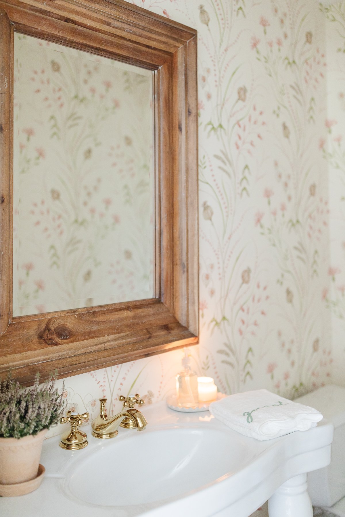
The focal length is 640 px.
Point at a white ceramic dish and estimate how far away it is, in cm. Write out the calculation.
Pixel: (190, 410)
Edges: (167, 405), (226, 395)
Apparent span = √((226 − 167)² + (405 − 395)²) = 60 px
True span ≈ 14.5 cm
Depth = focal length × true span / apparent span = 640 × 14.5 / 60 = 154.7 cm
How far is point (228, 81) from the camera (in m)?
1.804
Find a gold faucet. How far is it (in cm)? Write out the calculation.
Pixel: (119, 418)
Edges: (92, 430), (144, 403)
Apparent span = √((144 − 92)² + (430 − 403)²) = 59 px
True span ≈ 13.1 cm
Depth = focal length × true span / apparent span = 640 × 13.1 / 59 = 142.1 cm
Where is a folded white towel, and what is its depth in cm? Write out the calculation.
Pixel: (264, 414)
Edges: (209, 409), (321, 419)
Apparent span = √((321 − 209)² + (419 − 409)²) = 112 px
True span ≈ 25.2 cm
Depth = focal length × true span / apparent span = 640 × 25.2 / 112 = 144.0 cm
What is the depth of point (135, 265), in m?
1.585
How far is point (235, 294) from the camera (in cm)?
183.9
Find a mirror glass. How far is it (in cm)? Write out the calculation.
Pixel: (81, 180)
Edges: (75, 49), (85, 306)
Apparent span = √((85 − 75)² + (306 − 49)²) = 257 px
True span ≈ 59.1 cm
Depth = focal length × true span / apparent span = 640 × 59.1 / 257 = 147.2 cm
